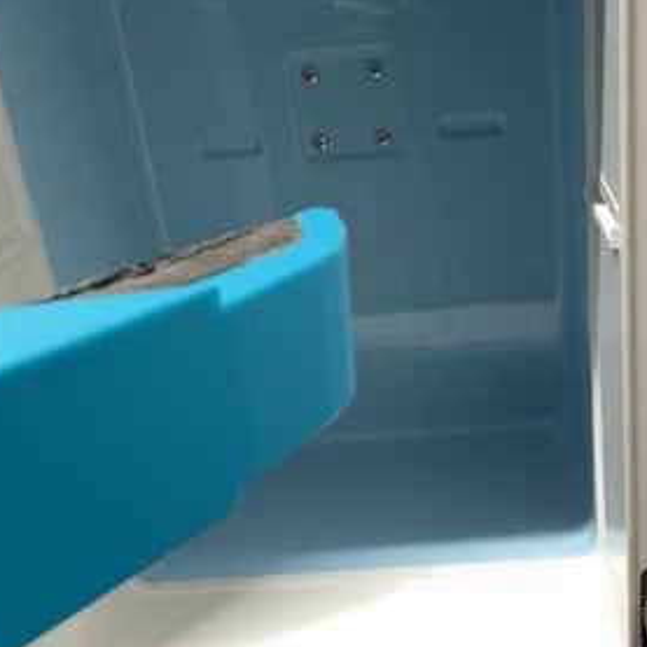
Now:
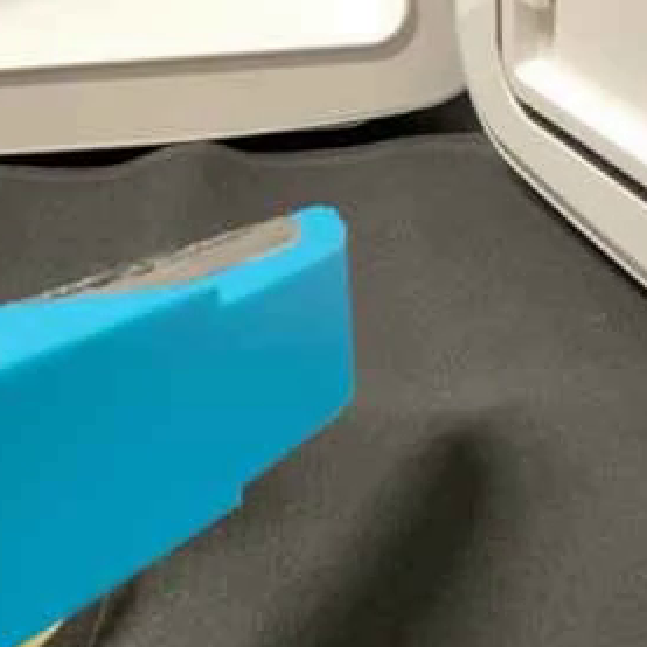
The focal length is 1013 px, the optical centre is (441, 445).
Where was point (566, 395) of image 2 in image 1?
out of view
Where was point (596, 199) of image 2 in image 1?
out of view
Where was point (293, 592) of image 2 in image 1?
out of view
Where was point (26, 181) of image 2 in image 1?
out of view
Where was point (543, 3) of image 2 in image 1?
out of view
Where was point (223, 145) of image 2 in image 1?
out of view
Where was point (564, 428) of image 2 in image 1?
out of view
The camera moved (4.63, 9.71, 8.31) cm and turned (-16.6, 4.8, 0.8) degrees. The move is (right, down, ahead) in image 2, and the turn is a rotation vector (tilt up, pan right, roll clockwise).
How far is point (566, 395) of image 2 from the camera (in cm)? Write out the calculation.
In image 1: out of view, so can't triangulate
Estimated depth ~ 22.6 cm
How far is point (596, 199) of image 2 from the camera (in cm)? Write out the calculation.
In image 1: out of view, so can't triangulate
Estimated depth ~ 24.5 cm
